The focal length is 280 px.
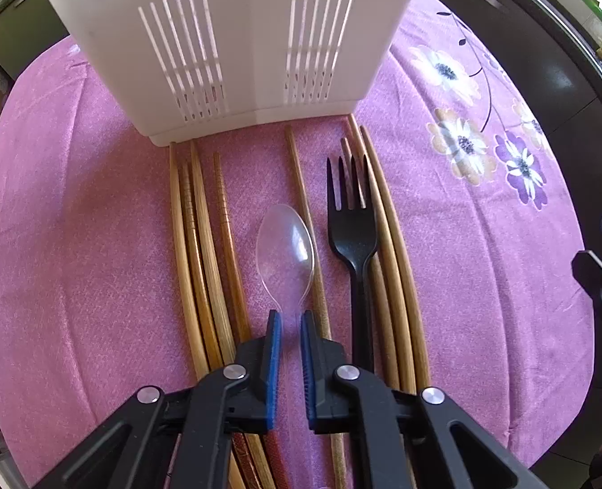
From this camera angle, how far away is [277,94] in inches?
5.02

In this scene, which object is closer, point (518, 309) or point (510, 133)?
point (518, 309)

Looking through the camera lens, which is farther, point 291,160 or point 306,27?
point 291,160

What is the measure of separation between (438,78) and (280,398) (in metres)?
0.264

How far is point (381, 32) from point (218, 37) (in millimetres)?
70

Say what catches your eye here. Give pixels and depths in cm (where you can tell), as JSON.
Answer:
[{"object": "white slotted utensil holder", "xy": [229, 44], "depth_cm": 8.6}, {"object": "black plastic fork", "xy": [353, 223], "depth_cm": 14.2}, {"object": "clear plastic spoon", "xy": [285, 252]}]

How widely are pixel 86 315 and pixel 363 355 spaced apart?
15.6 cm

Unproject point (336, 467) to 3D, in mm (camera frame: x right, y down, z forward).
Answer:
(21, 124, 115)

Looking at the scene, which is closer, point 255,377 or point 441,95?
point 255,377

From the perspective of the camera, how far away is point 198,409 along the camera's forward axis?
60 millimetres

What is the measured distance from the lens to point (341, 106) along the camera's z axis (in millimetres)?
150

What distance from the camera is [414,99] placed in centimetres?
17.3

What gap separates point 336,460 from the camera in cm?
11.6

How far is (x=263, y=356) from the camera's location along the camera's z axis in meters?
0.089

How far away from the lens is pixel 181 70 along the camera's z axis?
0.301ft

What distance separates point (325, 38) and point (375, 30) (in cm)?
2.4

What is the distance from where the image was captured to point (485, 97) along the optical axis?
18.8 centimetres

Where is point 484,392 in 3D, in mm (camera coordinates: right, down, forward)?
(123, 96, 132)
